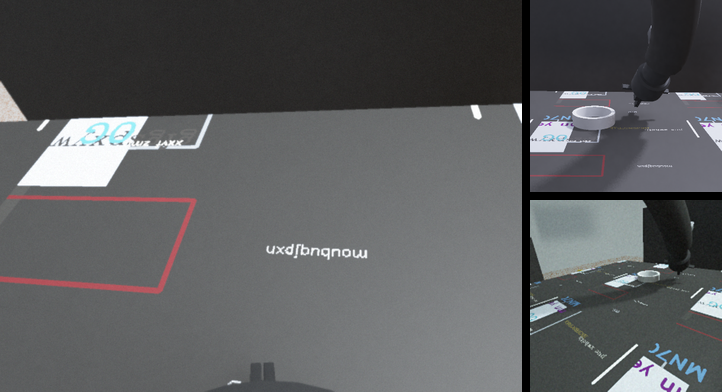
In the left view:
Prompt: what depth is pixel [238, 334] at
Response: Roughly 0.188 m from the viewpoint.

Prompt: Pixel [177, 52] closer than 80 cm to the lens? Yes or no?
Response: yes

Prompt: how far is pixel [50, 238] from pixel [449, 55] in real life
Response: approx 0.471 m

